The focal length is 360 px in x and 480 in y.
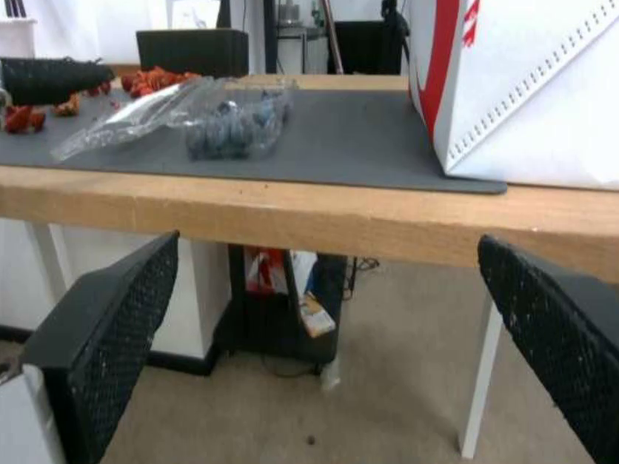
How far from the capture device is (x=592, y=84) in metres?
0.217

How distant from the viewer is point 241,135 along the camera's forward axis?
0.283 meters

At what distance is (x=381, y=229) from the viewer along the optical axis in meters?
0.207

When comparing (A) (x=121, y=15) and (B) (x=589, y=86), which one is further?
(A) (x=121, y=15)

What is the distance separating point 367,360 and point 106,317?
1.268 m

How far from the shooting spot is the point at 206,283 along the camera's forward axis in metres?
1.194

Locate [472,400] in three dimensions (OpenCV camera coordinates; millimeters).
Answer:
(417, 325, 937)

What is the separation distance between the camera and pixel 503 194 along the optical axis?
0.229 m

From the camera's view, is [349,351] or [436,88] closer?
[436,88]

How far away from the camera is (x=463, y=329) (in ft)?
4.631

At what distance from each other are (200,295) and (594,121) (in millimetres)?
1093

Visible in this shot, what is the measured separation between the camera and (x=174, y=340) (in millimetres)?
1208

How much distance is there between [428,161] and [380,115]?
0.566 ft

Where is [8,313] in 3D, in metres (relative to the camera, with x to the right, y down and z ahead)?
(-1.137, 0.231, 1.309)

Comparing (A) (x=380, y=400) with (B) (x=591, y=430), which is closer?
(B) (x=591, y=430)

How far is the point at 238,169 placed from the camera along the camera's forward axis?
27.1 centimetres

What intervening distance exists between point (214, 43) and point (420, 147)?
57.9 cm

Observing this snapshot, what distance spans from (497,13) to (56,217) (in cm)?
31.1

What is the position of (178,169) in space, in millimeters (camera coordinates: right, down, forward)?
(-100, -35, 272)

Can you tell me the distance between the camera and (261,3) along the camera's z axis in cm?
140.8

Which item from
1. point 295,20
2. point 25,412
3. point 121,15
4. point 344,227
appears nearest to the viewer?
point 25,412

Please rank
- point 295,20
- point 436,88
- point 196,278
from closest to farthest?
point 436,88
point 196,278
point 295,20

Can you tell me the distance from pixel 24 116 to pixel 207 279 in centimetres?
86.0
